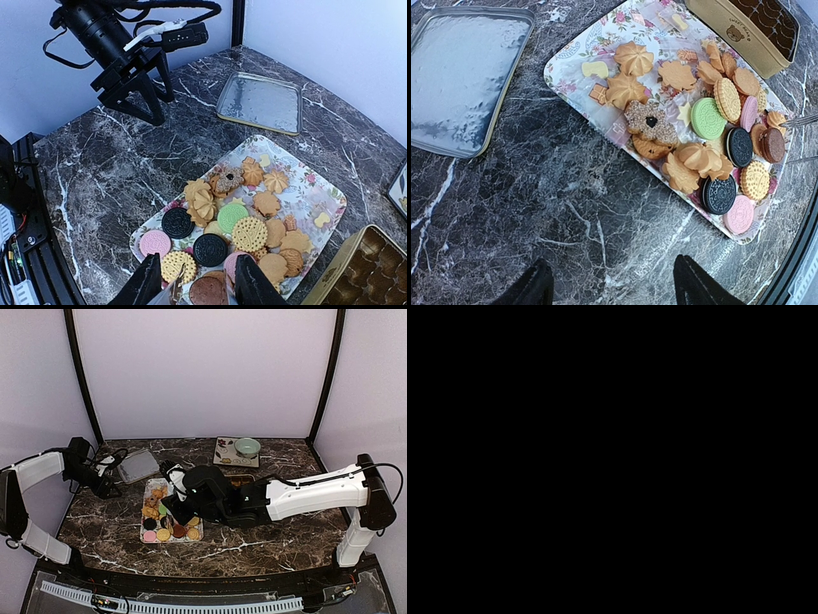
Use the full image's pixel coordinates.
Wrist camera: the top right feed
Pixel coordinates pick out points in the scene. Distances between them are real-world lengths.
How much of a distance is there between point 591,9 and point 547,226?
0.847ft

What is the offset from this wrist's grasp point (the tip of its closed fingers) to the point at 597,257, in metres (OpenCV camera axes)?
(-0.013, 0.043, 0.097)

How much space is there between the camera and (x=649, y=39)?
23.6 centimetres

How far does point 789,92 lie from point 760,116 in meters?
0.123

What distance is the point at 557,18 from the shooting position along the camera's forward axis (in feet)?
0.744

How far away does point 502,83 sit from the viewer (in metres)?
0.200

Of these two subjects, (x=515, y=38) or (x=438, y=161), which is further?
(x=515, y=38)

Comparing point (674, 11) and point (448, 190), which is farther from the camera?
point (674, 11)

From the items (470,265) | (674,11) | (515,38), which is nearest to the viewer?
(470,265)

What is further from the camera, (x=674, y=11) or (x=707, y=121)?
(x=674, y=11)

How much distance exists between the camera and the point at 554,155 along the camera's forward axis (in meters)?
0.199

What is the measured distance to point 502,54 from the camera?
0.205 metres

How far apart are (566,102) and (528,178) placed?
0.079m

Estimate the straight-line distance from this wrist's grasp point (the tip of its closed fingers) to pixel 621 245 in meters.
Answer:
0.108

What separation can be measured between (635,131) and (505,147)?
12.2cm

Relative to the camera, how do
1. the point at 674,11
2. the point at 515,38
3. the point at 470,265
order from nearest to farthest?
the point at 470,265, the point at 515,38, the point at 674,11

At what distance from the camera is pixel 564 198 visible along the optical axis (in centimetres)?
19.4

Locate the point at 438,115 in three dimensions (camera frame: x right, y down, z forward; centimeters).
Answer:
(-18.2, -4.0, 18.1)

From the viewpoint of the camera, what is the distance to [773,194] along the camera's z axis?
21.4 centimetres

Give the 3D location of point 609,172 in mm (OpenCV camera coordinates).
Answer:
(1, 18, 205)

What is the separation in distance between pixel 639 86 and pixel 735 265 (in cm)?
23.7

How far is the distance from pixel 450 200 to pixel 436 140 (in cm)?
6.3

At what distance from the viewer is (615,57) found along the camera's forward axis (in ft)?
0.706

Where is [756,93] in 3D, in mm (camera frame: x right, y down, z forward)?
(182, -73, 220)

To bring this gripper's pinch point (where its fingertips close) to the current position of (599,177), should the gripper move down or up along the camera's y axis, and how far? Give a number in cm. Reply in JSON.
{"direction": "up", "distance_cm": 3.2}

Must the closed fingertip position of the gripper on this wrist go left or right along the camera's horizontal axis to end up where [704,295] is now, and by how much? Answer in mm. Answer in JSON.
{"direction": "right", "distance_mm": 30}

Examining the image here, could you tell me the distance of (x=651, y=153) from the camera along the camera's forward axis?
20.2 cm
